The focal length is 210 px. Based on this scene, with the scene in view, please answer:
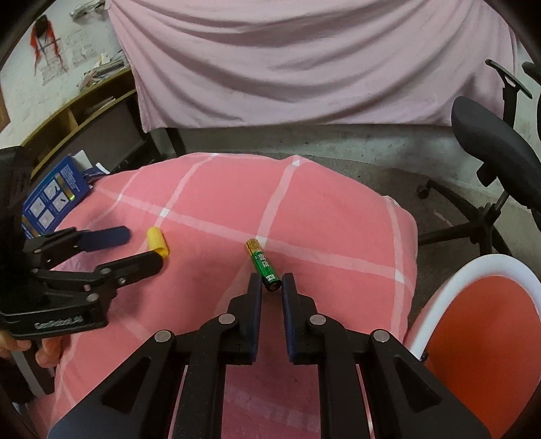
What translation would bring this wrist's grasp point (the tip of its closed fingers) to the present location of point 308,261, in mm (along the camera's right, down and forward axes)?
(25, -13, 3)

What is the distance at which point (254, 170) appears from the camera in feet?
0.66

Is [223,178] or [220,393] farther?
[223,178]

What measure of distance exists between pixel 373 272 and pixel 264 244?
0.254 feet

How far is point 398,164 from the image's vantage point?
85.4cm

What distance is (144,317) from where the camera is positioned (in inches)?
4.49

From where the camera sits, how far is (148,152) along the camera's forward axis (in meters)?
1.25

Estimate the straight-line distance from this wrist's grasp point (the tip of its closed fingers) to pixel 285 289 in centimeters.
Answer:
2.8

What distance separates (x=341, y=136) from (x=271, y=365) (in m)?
0.99

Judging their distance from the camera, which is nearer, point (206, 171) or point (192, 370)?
point (192, 370)

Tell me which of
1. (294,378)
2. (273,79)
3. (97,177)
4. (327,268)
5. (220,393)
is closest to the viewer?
(220,393)

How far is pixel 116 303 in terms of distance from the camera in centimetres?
12.2

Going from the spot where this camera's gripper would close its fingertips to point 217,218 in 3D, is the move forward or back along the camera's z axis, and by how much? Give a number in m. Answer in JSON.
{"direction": "forward", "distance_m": 0.039}

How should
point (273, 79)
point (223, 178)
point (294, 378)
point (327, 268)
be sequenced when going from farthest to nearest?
point (273, 79) > point (223, 178) > point (327, 268) > point (294, 378)

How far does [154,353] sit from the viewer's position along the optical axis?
0.05m

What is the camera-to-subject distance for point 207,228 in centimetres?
16.4

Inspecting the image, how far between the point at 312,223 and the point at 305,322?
8.7 cm

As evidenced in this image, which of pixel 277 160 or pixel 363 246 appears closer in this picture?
pixel 363 246

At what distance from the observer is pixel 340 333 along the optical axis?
6.6 centimetres

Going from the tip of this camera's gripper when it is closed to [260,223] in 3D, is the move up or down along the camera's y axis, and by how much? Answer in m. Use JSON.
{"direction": "up", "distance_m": 0.039}

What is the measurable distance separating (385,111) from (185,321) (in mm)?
905

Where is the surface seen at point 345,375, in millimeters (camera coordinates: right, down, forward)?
(23, 44, 46)

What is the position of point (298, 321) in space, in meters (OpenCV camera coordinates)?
(0.012, 0.039, 0.077)

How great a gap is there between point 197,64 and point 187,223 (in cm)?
91.7

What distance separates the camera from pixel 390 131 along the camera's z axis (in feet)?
2.46

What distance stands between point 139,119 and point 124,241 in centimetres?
138.2

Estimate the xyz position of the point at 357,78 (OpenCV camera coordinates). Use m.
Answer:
(0.333, -0.552, 0.580)
